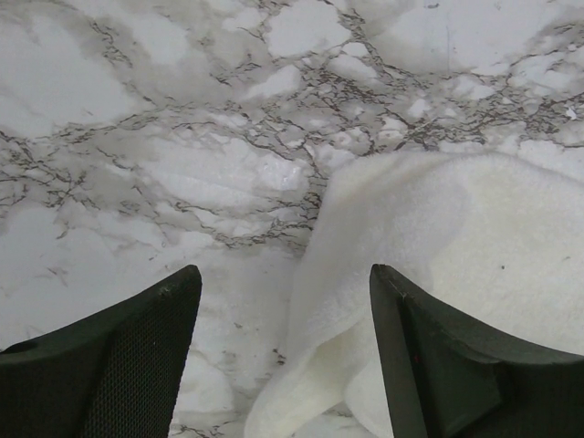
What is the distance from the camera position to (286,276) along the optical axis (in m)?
0.29

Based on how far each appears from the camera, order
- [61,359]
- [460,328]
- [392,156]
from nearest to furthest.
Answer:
[61,359], [460,328], [392,156]

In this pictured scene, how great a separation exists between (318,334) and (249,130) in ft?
0.51

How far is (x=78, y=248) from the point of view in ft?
0.95

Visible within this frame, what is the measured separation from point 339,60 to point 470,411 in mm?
262

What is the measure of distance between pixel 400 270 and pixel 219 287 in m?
0.14

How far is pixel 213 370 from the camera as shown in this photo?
29.5 cm

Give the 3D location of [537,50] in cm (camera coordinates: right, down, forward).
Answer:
(17.6, -12.1, 27.8)

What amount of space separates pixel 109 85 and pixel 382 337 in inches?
10.24

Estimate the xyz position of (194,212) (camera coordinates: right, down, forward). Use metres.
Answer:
(-0.070, -0.005, 0.288)

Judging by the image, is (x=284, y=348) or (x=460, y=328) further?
(x=284, y=348)

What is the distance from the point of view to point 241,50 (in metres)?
0.28

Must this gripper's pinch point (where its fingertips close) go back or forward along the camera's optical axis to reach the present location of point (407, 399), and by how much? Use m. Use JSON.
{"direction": "back", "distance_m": 0.051}

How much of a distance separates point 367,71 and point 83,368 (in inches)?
10.42

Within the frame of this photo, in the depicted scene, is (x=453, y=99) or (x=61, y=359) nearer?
(x=61, y=359)

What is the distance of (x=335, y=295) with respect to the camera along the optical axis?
0.20 m

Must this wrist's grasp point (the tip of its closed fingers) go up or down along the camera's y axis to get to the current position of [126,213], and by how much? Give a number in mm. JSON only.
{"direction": "up", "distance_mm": 24}

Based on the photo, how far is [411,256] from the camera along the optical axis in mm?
200

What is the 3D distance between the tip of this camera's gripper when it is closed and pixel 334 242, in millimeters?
96

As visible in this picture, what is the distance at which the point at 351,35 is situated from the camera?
279 mm

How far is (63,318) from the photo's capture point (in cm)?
29.3

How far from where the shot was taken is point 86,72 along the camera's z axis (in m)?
0.28

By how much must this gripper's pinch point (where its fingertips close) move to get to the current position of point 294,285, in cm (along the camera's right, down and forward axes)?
(0.5, 2.6, 12.7)

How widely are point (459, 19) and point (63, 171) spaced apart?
11.93 inches

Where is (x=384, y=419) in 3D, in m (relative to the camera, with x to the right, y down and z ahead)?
(0.059, 0.128, 0.248)

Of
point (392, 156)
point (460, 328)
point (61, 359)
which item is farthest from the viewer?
point (392, 156)

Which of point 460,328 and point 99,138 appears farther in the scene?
point 99,138
